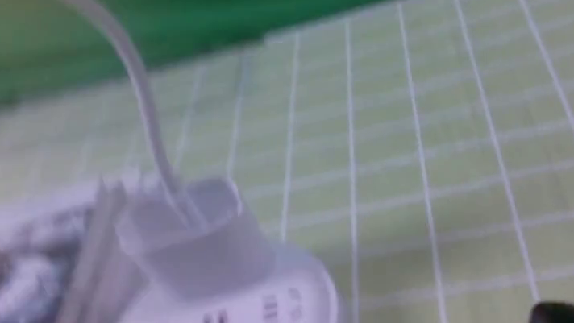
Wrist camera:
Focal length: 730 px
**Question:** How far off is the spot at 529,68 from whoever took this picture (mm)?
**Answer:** 501mm.

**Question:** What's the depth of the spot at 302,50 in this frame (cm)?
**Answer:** 62.7cm.

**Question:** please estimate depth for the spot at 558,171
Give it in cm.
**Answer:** 42.6cm.

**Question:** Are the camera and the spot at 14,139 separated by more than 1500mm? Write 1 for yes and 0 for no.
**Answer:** 0

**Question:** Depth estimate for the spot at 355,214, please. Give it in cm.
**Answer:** 45.9cm.

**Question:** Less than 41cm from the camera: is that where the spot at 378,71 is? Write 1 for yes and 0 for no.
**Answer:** 0

